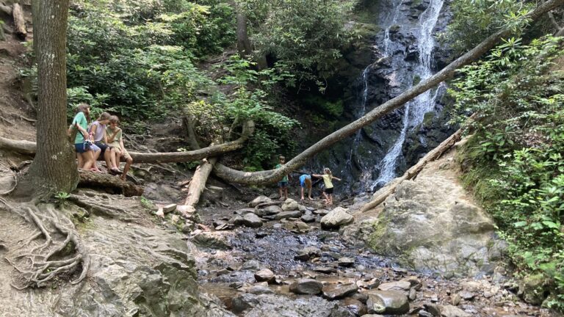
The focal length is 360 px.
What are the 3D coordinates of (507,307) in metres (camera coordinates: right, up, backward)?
(3.37, -2.23, -5.39)

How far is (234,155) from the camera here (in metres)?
14.4

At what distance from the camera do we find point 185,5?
18375 millimetres

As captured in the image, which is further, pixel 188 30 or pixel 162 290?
pixel 188 30

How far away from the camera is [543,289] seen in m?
5.21

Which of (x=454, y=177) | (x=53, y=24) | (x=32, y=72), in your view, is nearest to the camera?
(x=53, y=24)

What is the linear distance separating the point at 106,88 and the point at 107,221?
8246 mm

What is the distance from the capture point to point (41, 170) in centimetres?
509

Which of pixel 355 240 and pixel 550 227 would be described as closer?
pixel 550 227

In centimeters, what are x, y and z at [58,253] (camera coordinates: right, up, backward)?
(-267, -114, -431)

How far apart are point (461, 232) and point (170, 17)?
14000mm

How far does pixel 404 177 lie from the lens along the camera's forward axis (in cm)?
1001

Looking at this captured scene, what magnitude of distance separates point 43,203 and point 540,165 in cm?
763

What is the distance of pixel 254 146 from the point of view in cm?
1429

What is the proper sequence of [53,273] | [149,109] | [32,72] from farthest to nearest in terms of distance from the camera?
[149,109] > [32,72] > [53,273]

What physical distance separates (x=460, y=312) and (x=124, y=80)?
12.3 m

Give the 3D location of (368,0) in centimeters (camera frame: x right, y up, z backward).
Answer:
(474, 869, -1984)

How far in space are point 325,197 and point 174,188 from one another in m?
5.58

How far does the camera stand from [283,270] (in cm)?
698

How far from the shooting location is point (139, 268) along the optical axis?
449cm

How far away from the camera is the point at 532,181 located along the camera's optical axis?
20.3 feet

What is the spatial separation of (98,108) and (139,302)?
27.1 feet

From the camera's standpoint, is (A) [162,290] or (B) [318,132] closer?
(A) [162,290]
